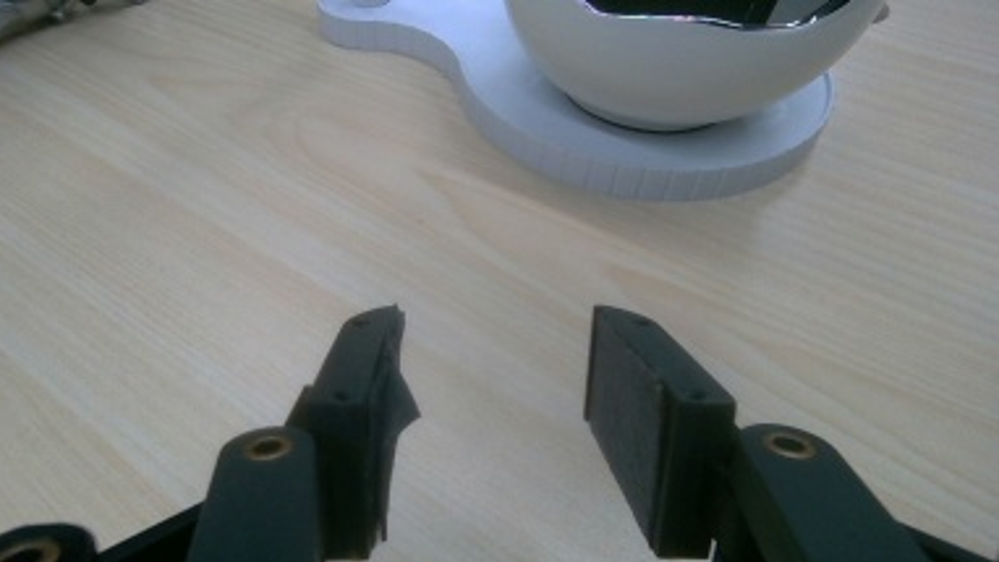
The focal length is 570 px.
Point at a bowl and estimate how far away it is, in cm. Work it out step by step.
Position in the image: (665, 64)
Edge pixels: (534, 65), (832, 65)
Size in the image = 832 - 534 = 298 px
Actual size: about 9.9 cm
Depth = focal length * actual size / size in the image = 570 * 9.9 / 298 = 18.9 cm
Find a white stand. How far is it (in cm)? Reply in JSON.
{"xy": [712, 163], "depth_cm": 21.6}
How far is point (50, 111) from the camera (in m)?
0.265
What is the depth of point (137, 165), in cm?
24.0
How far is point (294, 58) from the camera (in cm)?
29.0
